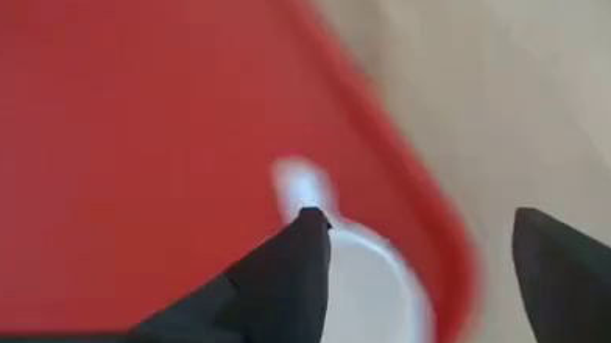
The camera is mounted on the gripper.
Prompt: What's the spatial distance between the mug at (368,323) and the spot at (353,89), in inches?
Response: About 6.2 in, straight-line.

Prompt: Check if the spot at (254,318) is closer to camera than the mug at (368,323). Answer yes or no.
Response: yes

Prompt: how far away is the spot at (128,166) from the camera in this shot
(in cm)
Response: Roughly 35.2 cm from the viewpoint.

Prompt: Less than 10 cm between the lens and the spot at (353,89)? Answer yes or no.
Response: no

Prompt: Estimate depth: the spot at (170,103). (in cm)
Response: Looks like 35.0 cm.

